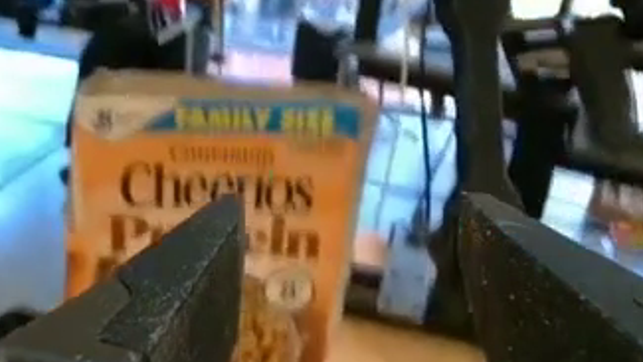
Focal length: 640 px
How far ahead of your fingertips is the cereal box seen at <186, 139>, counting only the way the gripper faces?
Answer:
32 cm
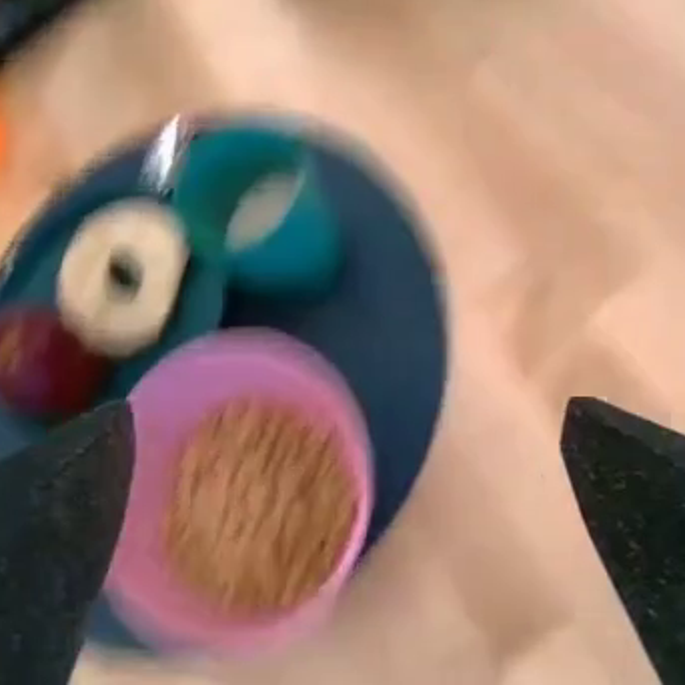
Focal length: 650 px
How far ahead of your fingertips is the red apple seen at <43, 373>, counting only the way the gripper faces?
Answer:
27 cm
